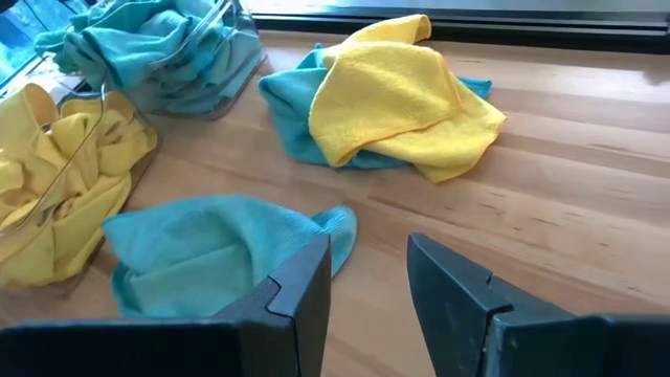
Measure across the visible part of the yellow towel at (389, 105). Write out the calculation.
Real span ≈ 15.6 cm
Edges: (342, 44), (447, 178)
Span in the image = sqrt((447 - 342)^2 + (178 - 44)^2) = 170 px
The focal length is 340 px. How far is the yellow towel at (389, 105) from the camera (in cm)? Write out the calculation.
Depth = focal length * real span / span in the image = 340 * 15.6 / 170 = 31.2 cm
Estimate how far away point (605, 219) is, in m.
0.257
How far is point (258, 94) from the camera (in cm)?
45.6
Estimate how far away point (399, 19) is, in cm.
39.1
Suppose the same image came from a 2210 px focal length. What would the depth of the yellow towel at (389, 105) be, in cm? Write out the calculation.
Depth = focal length * real span / span in the image = 2210 * 15.6 / 170 = 202.8 cm
